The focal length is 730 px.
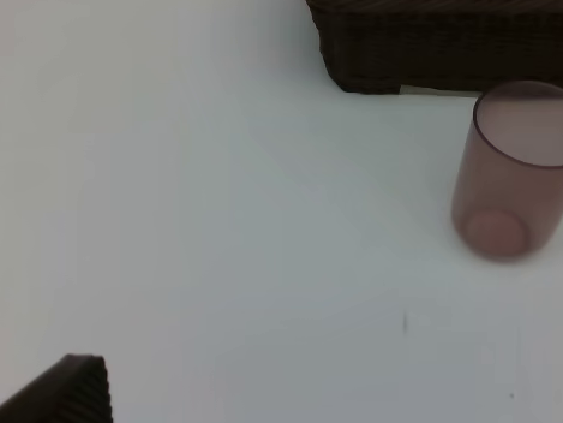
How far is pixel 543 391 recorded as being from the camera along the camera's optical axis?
0.386m

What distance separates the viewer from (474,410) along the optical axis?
380mm

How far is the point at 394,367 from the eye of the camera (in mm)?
396

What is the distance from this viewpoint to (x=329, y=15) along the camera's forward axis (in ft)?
1.515

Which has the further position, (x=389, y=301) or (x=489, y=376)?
(x=389, y=301)

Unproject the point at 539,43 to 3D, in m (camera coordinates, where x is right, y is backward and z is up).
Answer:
(0.173, -0.479, 0.112)

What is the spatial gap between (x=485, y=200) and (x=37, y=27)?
376 mm

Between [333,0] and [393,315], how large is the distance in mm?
196

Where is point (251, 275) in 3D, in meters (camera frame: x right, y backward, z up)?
(-0.018, -0.433, -0.038)

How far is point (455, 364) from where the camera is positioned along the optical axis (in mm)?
397

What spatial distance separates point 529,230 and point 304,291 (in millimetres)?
135

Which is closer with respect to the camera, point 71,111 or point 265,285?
point 265,285

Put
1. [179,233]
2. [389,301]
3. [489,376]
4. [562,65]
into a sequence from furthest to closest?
[562,65] > [179,233] > [389,301] > [489,376]

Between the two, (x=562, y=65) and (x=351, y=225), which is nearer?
(x=351, y=225)

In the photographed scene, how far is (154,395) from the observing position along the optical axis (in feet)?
1.268

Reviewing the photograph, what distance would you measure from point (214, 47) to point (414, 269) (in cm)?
24.7

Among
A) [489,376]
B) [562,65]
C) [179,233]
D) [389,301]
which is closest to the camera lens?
[489,376]

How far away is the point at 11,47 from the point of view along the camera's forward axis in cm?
56.3

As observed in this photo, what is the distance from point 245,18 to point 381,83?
0.137 m

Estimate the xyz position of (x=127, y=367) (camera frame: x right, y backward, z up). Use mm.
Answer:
(-81, -397, -82)

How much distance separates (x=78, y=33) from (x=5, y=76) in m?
0.067

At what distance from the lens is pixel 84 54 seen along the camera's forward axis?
559mm

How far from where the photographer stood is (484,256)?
1.449 ft
